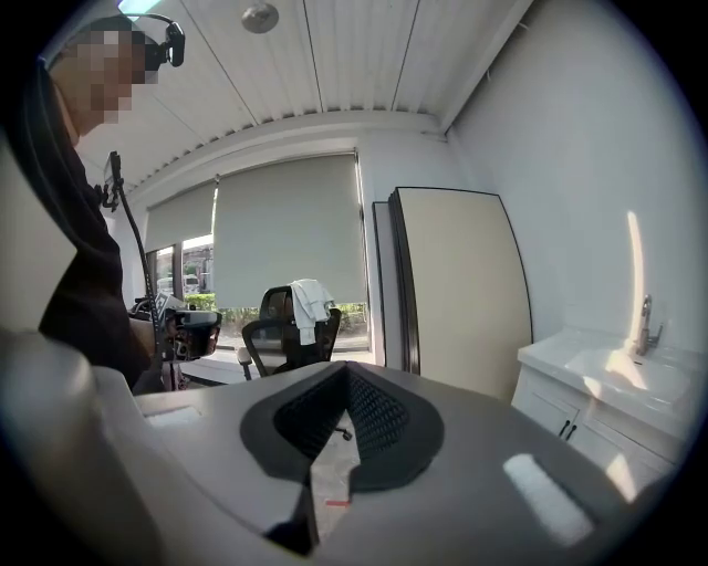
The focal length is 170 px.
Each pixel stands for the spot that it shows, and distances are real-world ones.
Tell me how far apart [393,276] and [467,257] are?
0.562 m

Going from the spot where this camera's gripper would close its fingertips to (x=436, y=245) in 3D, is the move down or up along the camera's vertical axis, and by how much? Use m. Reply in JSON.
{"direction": "up", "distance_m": 0.265}

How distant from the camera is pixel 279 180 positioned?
168.5 centimetres

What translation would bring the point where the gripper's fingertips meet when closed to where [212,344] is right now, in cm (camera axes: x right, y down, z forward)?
(-31.2, 10.0, 20.9)

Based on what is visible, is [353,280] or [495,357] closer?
[495,357]

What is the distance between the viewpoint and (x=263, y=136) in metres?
1.392

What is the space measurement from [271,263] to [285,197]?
29.63 inches

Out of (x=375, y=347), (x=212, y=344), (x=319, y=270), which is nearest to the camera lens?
(x=212, y=344)

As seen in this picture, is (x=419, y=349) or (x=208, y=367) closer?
(x=419, y=349)

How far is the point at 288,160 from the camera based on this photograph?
1.682m

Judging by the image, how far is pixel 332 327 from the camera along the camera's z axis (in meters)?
0.965

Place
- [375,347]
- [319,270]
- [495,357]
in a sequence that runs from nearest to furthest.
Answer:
[495,357], [375,347], [319,270]

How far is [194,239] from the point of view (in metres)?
1.748

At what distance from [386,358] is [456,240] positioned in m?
1.024

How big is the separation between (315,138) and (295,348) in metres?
2.003

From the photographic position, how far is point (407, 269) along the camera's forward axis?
40.04 inches

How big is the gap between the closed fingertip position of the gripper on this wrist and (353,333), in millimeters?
1799

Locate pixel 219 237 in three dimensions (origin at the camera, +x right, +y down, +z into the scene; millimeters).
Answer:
(-1557, -512, 1699)

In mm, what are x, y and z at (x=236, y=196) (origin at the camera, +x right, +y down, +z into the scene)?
(-1370, -1016, 1694)

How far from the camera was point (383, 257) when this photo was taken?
1332mm

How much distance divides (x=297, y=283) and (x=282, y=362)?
1.347 feet

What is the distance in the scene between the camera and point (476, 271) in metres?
0.930

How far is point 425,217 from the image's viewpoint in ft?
3.354

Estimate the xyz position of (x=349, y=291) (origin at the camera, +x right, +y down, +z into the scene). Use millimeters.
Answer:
(3, 120, 1689)

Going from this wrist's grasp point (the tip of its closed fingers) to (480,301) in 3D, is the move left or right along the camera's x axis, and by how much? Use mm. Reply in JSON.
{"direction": "right", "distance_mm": 838}

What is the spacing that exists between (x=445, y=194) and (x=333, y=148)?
53.96 inches

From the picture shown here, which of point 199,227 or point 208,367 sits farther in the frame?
point 199,227
